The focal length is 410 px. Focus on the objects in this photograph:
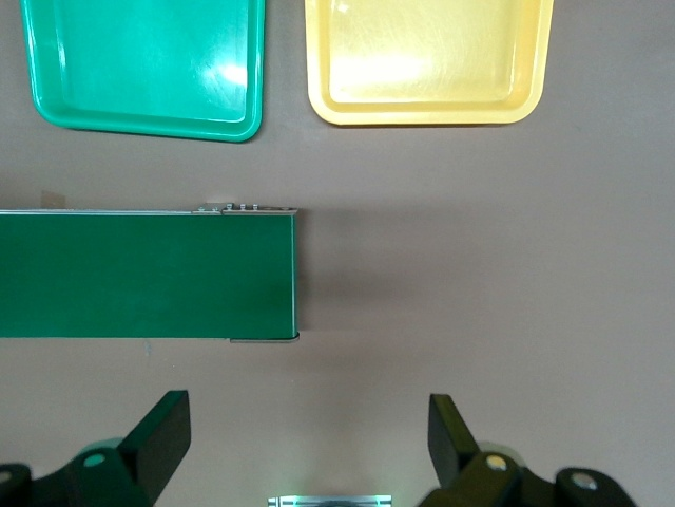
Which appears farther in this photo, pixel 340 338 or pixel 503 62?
pixel 340 338

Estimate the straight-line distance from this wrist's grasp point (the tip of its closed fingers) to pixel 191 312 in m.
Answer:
0.353

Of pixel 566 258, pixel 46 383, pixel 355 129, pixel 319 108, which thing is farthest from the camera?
pixel 46 383

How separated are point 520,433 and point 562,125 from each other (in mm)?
449

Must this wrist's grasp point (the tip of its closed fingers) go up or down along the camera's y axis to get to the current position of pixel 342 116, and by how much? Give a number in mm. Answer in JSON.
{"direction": "up", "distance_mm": 216}

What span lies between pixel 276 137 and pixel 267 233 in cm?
12.3

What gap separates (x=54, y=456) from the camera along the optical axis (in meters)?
0.613

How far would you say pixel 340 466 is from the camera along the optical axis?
62.9 centimetres

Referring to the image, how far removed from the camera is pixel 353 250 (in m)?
0.532

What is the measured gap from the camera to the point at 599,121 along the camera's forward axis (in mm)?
493

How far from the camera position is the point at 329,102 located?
0.466 meters

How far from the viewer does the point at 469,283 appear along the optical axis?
548 mm

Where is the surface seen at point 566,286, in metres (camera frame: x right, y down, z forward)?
(0.309, 0.043, 0.553)

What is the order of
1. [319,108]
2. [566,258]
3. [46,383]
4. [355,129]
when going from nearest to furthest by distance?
[319,108] < [355,129] < [566,258] < [46,383]

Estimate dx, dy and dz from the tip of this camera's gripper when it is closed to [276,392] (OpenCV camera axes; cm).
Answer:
(-8.1, 13.9, 42.6)

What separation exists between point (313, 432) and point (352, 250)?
28.8cm

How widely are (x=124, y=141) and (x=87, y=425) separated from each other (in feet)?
1.381

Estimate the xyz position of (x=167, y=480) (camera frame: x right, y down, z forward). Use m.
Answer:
(-0.055, 0.071, 0.128)

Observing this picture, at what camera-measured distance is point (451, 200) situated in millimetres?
516

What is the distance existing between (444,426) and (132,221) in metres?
0.422

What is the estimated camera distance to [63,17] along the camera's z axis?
0.449m

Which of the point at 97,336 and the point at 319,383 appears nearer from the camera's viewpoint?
the point at 97,336

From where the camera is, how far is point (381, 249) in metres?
0.532

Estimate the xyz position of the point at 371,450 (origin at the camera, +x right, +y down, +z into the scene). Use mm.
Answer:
(48, 299, 622)

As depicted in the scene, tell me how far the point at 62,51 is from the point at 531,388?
745mm

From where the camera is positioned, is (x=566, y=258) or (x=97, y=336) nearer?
(x=97, y=336)

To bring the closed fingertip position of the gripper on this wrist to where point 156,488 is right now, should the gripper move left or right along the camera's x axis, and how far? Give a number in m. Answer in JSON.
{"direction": "left", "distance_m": 0.044}
